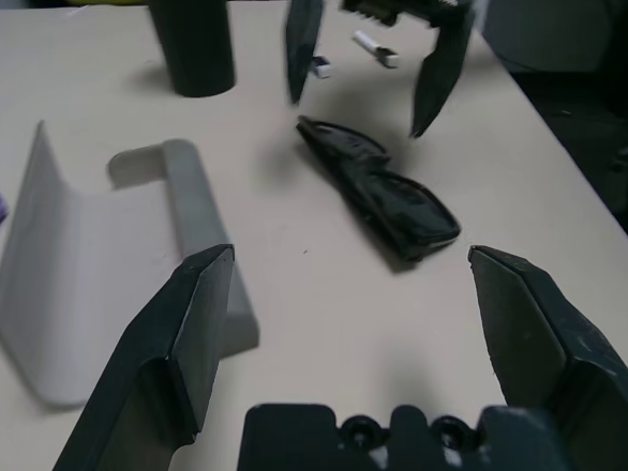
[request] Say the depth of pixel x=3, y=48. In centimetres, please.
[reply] 57.9
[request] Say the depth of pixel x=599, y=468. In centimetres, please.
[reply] 7.0
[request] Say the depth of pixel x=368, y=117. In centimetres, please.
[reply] 35.4
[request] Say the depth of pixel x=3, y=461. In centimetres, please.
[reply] 15.6
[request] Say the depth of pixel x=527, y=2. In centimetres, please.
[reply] 197.2
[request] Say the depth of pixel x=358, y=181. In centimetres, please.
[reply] 24.8
